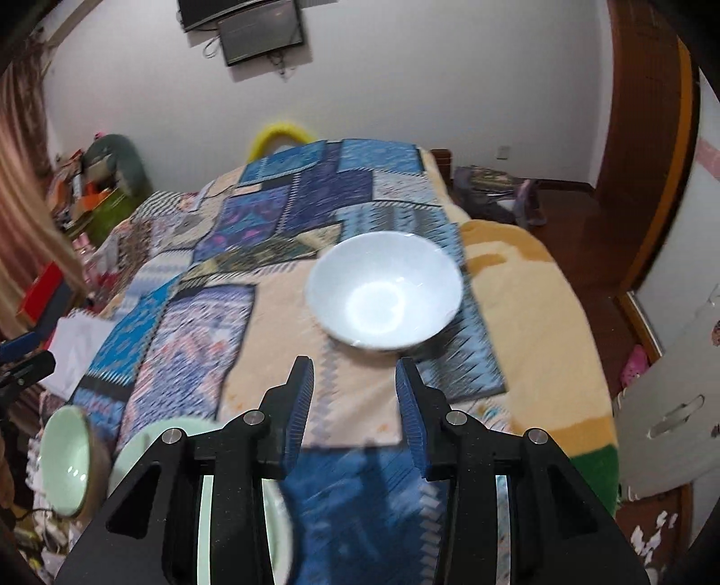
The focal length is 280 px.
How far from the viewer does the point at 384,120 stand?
1229 mm

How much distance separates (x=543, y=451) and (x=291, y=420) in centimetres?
7.3

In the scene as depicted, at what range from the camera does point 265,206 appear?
62.7cm

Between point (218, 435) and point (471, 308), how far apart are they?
252 millimetres

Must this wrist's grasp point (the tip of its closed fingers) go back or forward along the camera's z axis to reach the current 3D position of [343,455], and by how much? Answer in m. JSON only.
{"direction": "forward", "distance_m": 0.064}

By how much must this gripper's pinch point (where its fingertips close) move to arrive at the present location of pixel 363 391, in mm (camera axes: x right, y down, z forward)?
(8, 40, 91)

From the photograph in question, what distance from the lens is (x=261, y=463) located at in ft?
0.192

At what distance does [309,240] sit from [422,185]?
26.4 cm

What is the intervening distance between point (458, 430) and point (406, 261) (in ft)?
0.816

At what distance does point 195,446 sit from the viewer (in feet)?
0.203

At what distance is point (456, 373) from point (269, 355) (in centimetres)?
17.9

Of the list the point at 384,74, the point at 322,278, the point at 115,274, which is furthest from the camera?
the point at 384,74

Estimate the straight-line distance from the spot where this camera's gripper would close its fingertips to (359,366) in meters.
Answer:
0.120

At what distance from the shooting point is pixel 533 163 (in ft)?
4.464

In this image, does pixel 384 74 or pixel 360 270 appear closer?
pixel 360 270

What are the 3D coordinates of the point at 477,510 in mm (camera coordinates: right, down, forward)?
(26, 44, 41)

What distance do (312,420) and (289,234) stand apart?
396 millimetres

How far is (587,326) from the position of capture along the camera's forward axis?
0.651 feet

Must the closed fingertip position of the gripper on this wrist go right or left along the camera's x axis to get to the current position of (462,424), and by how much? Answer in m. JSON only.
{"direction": "right", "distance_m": 0.030}

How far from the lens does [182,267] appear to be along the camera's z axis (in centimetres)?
53.8

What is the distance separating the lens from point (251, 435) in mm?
66

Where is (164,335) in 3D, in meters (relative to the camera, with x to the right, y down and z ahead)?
(-0.259, 0.051, 0.320)

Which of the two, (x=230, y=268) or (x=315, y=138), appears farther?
(x=315, y=138)

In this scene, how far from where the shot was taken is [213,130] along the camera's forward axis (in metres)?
1.179

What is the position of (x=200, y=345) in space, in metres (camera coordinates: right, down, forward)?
(-0.171, 0.053, 0.281)

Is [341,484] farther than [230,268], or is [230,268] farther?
[230,268]

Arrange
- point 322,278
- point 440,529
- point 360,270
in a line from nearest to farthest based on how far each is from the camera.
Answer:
point 440,529 < point 322,278 < point 360,270
